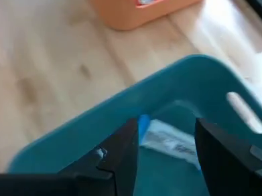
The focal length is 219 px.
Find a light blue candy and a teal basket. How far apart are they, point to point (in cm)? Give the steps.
Light blue candy: pixel (169, 143), depth: about 22.3 cm
Teal basket: pixel (207, 87), depth: about 22.4 cm
Gap across the image: about 6.9 cm
Depth gap = 22.4 - 22.3 = 0.1 cm
Distance = sqrt(gap across the image^2 + depth gap^2) = sqrt(6.9^2 + 0.1^2) = 6.9 cm
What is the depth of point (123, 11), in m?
0.24
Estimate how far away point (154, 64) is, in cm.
27.9
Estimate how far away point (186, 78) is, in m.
0.22
